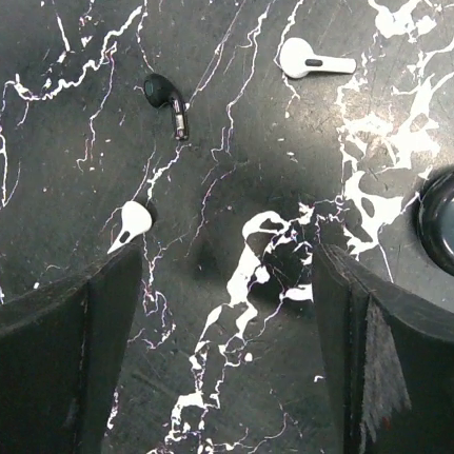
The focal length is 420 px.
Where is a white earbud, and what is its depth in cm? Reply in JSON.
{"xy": [300, 59], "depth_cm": 17.6}
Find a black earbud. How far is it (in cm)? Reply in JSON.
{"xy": [161, 93], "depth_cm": 18.7}
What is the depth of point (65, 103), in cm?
20.8
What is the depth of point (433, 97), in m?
0.180
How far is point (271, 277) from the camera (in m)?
0.201
